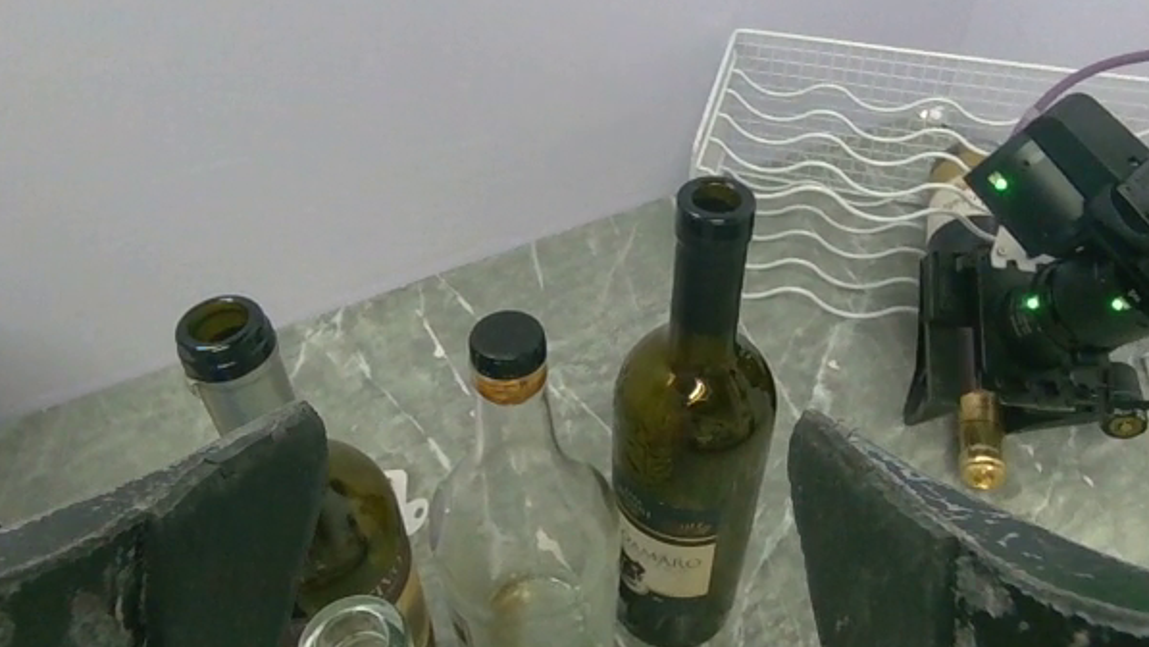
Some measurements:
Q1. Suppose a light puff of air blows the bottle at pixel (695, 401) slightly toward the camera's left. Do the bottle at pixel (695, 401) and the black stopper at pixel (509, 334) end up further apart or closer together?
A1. Closer together.

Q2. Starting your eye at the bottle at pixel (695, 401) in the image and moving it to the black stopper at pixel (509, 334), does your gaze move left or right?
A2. Left.

